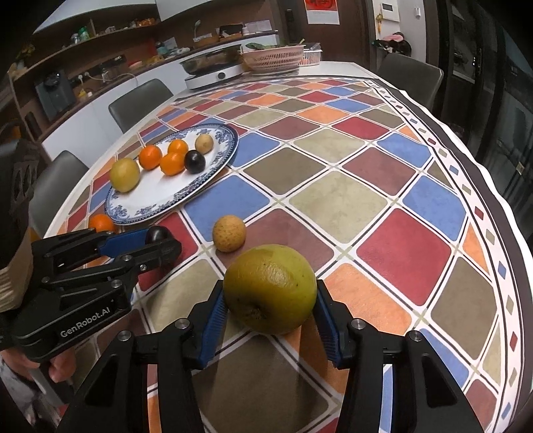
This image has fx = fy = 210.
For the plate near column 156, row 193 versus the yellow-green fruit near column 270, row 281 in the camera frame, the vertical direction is up.
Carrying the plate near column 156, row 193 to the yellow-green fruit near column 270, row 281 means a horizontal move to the right in the frame.
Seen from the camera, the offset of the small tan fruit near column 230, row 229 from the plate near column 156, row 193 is 113 millimetres right, 45 millimetres down and 81 millimetres back.
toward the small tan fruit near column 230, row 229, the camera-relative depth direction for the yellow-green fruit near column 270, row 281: farther
